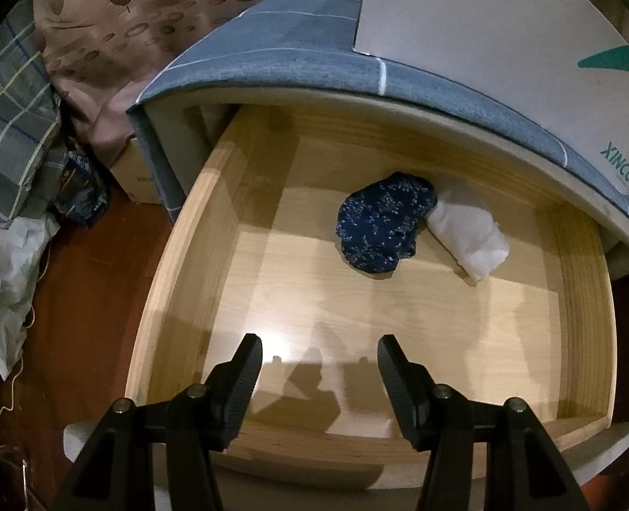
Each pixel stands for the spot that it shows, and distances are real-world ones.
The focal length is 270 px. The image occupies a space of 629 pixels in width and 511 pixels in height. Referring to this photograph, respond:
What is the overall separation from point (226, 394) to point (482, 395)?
22.3 cm

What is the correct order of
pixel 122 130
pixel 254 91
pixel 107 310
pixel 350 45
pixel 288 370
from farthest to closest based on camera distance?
1. pixel 107 310
2. pixel 122 130
3. pixel 288 370
4. pixel 350 45
5. pixel 254 91

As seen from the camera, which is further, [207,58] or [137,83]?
[137,83]

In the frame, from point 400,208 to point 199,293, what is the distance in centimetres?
15.4

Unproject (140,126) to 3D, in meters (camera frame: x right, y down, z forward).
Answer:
(-0.107, -0.081, 0.124)

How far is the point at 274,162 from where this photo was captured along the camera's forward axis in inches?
10.31

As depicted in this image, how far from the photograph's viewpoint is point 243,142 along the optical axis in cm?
19.2

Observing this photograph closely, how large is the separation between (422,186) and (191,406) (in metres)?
0.201

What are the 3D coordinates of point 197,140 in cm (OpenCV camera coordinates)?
(-8.5, -8.5, 17.0)

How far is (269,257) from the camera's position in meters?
0.220

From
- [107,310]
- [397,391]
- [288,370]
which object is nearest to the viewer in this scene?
[397,391]

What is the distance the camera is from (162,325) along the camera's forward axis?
0.123 m

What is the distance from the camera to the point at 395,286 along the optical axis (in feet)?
0.713

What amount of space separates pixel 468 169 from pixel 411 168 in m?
0.071

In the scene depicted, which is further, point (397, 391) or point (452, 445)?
point (397, 391)

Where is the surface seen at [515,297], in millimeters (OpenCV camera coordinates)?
(211, 41, 220)

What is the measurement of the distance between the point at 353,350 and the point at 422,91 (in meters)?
0.179

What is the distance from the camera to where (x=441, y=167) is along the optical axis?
10.72 inches

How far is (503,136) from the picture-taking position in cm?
10.6

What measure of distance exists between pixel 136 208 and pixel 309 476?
0.742 metres

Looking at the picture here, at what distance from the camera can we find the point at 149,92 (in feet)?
0.341

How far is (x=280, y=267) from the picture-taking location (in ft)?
0.713
